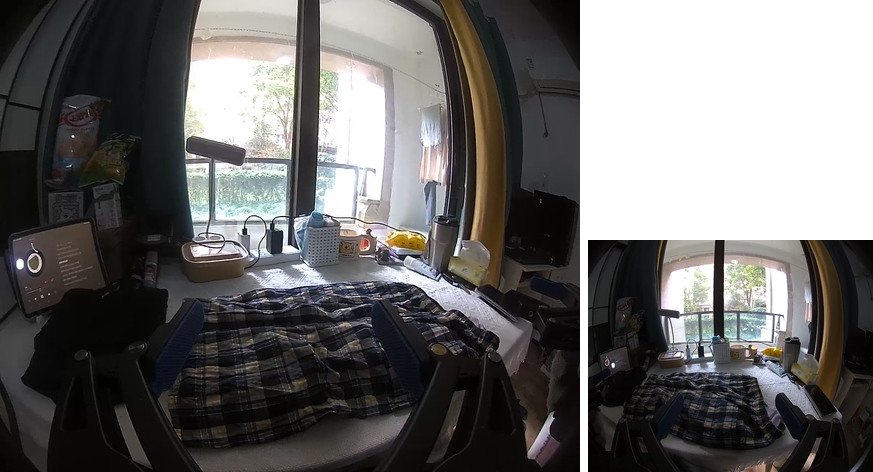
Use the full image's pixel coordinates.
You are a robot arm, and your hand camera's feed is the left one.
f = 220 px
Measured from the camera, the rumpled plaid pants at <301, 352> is 9.4 in away.
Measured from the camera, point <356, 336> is 10.4 in away.
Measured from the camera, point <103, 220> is 15.4 in away.
